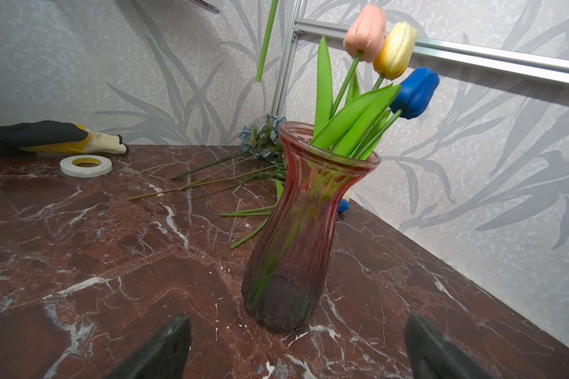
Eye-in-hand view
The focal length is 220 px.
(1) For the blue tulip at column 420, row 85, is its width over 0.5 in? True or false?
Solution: true
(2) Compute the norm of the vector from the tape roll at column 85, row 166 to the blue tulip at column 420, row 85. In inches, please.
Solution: 22.3 in
